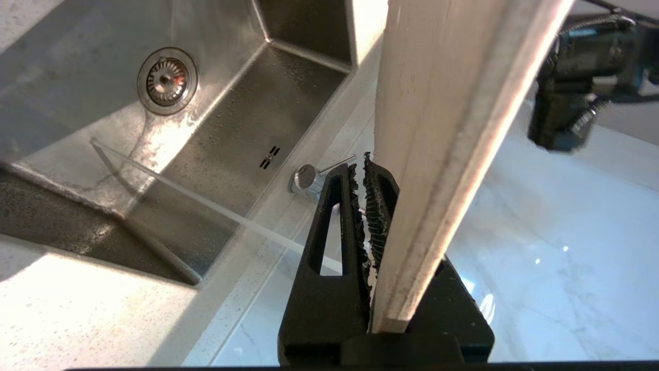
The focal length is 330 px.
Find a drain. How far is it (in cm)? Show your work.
Location: (168, 71)
Endpoints: (167, 48), (167, 114)
Apparent size = 114 - 48 = 66 px
Actual size ~ 11.2 cm
Distance from the camera = focal length * actual size / apparent size = 330 * 11.2 / 66 = 56.0 cm
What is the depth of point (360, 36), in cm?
62.1
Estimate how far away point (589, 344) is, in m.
0.517
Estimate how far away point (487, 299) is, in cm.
56.5
